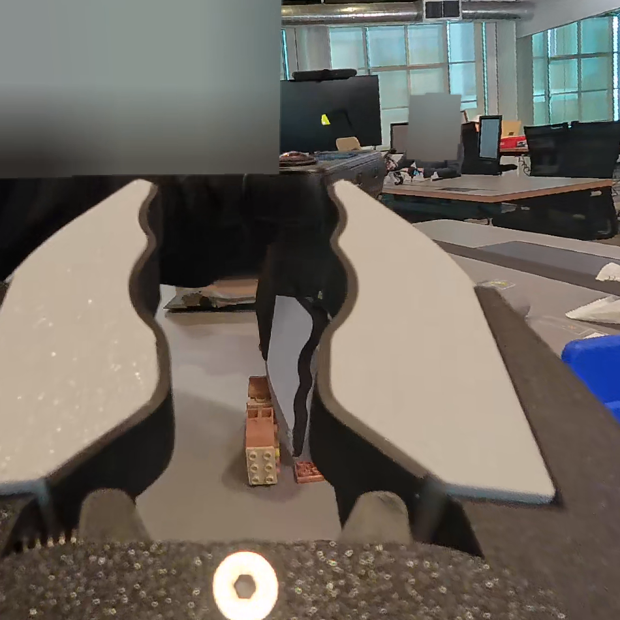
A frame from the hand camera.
> Compute the depth of pixel (285, 286) in camera coordinates. (in inches) No need to be exact.
I'd say 13 in.
> I'd like the distance from the camera to pixel (538, 171). (in inches) No need to be exact.
Around 181 in.
> Report the depth value at pixel (455, 236). (in inches) No need to be exact.
Around 38 in.
